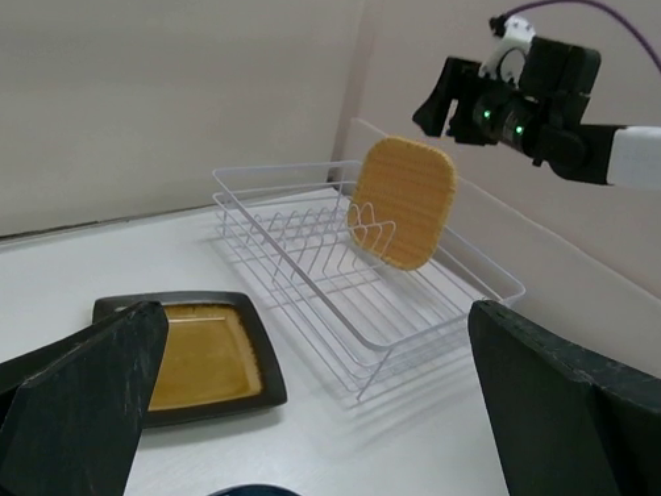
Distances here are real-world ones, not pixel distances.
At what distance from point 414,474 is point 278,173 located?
25.47 inches

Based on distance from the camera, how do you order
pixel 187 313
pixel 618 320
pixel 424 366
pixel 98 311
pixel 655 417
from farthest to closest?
pixel 618 320 → pixel 424 366 → pixel 187 313 → pixel 98 311 → pixel 655 417

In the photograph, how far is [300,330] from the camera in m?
0.703

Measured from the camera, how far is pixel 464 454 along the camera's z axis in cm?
59.7

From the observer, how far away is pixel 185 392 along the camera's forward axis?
21.96 inches

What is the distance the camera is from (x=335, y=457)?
54.9cm

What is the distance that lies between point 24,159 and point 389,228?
1.753 feet

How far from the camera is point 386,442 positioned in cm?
58.3

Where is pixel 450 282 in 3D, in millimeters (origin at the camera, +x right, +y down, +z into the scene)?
(214, 61, 912)

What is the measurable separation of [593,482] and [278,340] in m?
0.612

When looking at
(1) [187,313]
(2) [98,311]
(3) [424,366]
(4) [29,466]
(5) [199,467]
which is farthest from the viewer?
(3) [424,366]

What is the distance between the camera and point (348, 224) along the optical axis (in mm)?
912

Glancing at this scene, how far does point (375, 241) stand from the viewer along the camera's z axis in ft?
2.840

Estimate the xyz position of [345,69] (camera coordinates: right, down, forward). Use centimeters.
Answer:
(3.0, -35.3, 101.6)

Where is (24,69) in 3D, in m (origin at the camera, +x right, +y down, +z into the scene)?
(-0.372, -0.218, 0.626)

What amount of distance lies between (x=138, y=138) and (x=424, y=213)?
1.476ft

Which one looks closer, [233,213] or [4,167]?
[4,167]

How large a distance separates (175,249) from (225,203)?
181 mm

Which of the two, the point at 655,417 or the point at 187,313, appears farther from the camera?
the point at 187,313

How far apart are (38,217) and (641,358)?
0.928m

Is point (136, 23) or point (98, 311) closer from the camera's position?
point (98, 311)

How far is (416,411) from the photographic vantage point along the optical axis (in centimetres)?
63.5

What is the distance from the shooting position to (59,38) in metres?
0.637
